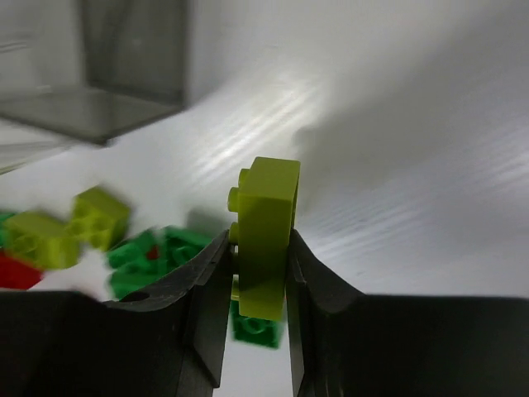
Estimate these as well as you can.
> To drag the yellow-green brick near [100, 217] toward the middle of the image, which side of it do you hold, right or left?
right
> If you stood where the camera is, facing the same way, which way, right or left, would you turn your head to look straight at the yellow-green brick near [100, 217]?
left
